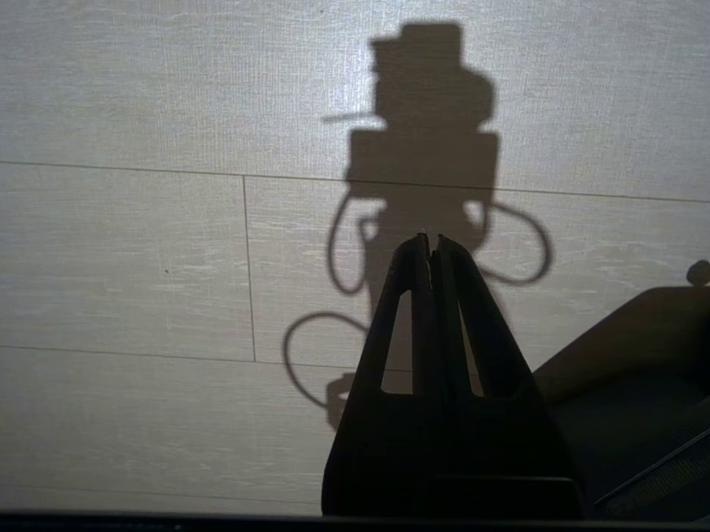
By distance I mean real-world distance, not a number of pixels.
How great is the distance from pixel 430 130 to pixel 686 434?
297mm

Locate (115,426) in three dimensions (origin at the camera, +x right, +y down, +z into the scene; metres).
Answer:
(-0.276, 0.186, 0.563)

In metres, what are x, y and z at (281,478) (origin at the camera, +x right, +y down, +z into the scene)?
(-0.087, 0.253, 0.569)

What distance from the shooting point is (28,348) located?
0.533m

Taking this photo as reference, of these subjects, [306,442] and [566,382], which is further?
[306,442]

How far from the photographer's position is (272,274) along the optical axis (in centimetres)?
47.3

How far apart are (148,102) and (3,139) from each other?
0.469 feet

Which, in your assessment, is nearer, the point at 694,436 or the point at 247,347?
the point at 694,436

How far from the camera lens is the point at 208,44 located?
1.322 ft

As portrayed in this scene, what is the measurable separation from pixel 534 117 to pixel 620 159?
0.087 meters

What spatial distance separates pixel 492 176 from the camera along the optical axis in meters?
0.422

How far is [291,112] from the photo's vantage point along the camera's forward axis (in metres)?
0.417

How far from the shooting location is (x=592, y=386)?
1.595ft

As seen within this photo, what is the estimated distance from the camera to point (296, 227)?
0.453 meters

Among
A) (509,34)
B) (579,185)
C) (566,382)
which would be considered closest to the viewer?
(509,34)

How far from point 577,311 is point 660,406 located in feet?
0.362

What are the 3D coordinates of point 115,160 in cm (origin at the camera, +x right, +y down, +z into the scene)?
(-21.6, -9.5, 44.6)

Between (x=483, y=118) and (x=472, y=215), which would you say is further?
(x=472, y=215)

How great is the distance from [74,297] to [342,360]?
282 millimetres

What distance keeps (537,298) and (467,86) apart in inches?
8.35

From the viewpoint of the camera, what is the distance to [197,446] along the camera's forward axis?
22.14 inches

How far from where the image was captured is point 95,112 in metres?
0.433

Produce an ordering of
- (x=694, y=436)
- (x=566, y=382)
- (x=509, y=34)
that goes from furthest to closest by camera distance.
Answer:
1. (x=566, y=382)
2. (x=509, y=34)
3. (x=694, y=436)
